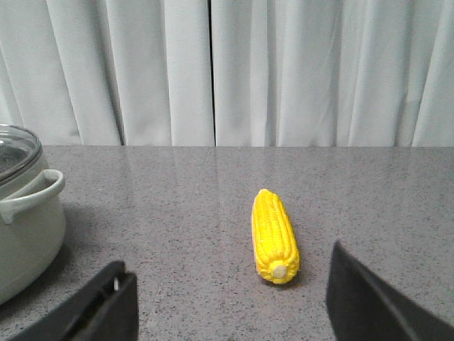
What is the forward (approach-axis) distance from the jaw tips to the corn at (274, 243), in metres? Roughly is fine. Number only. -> 0.26
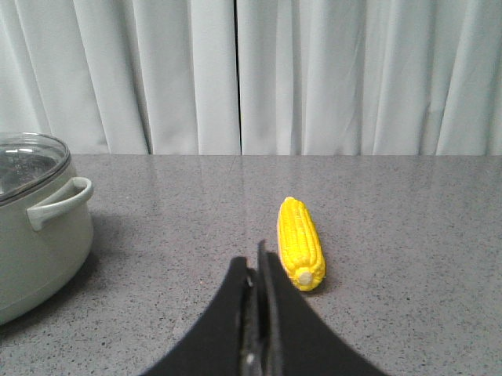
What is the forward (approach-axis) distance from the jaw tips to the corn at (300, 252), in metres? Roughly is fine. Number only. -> 0.26
